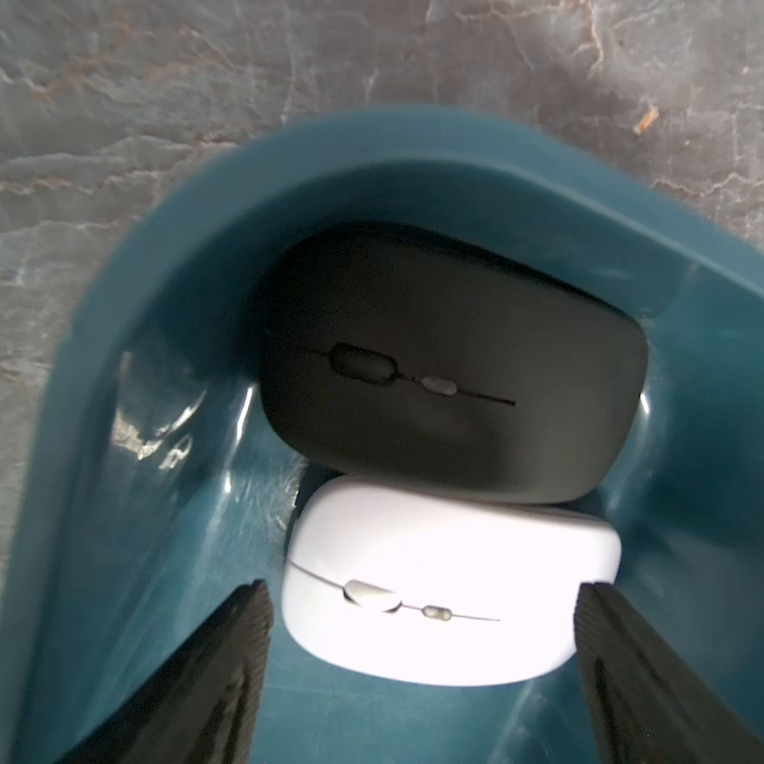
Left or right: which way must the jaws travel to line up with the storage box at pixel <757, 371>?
right

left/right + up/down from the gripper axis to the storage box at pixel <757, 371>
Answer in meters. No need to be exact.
right 0.08 / up 0.04

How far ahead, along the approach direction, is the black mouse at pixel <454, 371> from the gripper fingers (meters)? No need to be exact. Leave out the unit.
0.03

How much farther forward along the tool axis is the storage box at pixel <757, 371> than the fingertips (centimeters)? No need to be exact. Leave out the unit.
3

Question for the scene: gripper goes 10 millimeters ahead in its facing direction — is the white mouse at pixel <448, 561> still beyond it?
yes

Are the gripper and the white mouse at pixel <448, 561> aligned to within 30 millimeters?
yes

